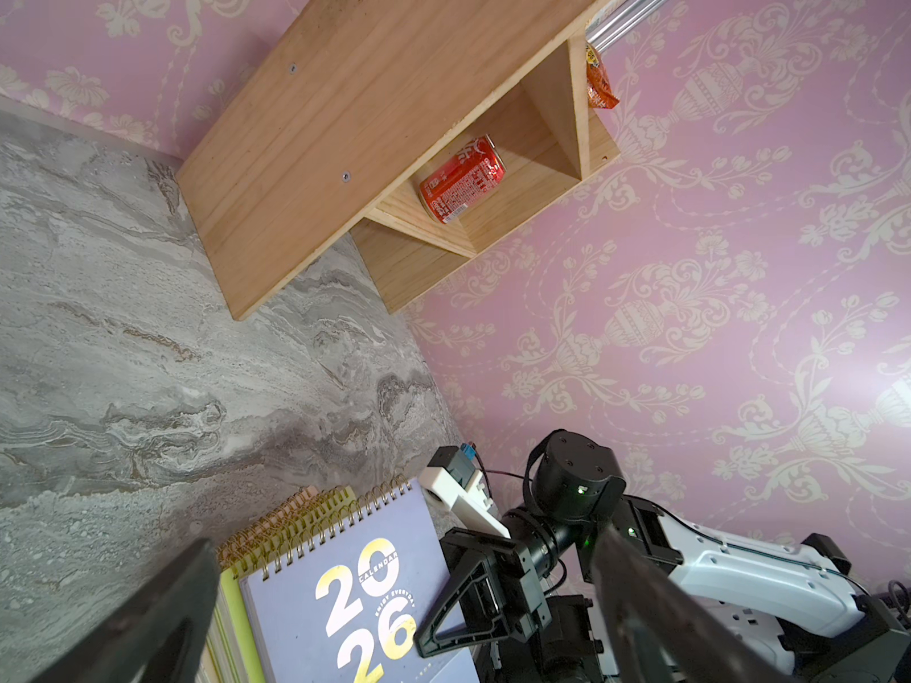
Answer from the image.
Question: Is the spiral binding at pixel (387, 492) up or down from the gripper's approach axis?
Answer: Down.

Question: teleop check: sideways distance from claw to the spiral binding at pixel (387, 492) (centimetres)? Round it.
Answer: Left: 2 centimetres.

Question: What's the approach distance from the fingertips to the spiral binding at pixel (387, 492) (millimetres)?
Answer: ~172 millimetres.

